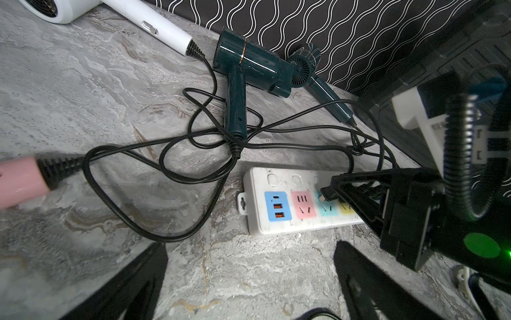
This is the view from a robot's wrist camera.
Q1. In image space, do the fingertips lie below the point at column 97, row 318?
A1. no

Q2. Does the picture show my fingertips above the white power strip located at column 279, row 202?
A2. no

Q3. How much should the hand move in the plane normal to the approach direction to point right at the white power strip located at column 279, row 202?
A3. right: 1.4 inches / down: 2.7 inches

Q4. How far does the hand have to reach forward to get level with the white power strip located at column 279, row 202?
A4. 4.4 inches

